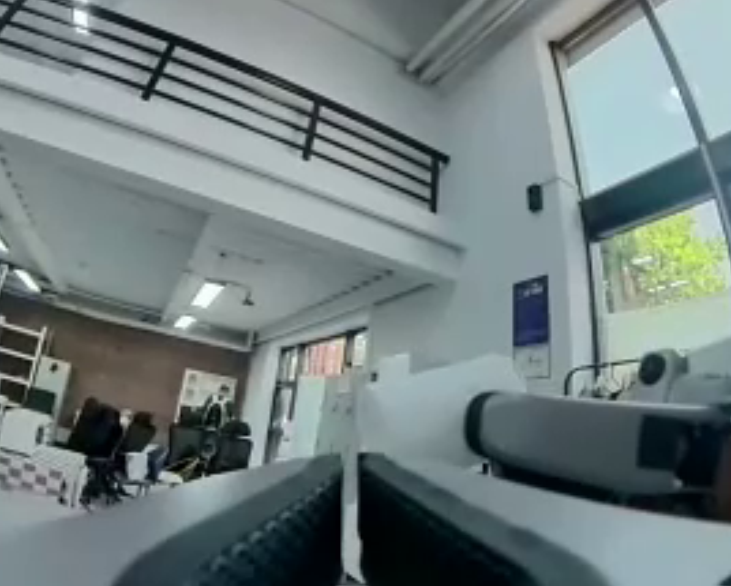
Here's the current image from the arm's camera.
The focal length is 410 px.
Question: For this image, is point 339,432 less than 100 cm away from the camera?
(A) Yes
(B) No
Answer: (B)

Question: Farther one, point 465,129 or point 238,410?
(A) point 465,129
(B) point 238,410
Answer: (B)

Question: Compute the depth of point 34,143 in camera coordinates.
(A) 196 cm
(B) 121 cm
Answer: (A)

